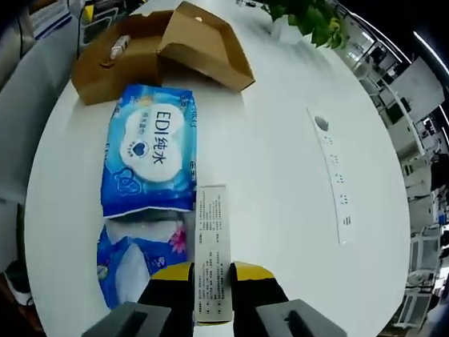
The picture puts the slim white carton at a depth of 0.12 meters.
